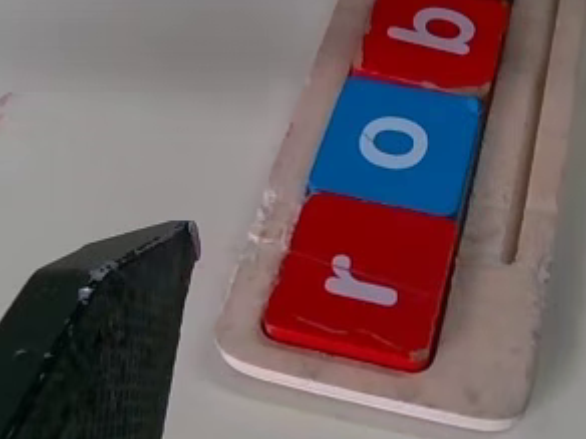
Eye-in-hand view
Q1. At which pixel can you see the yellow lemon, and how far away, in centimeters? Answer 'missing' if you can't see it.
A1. missing

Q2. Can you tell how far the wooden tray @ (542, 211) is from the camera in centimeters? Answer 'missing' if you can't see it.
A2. 15.8 cm

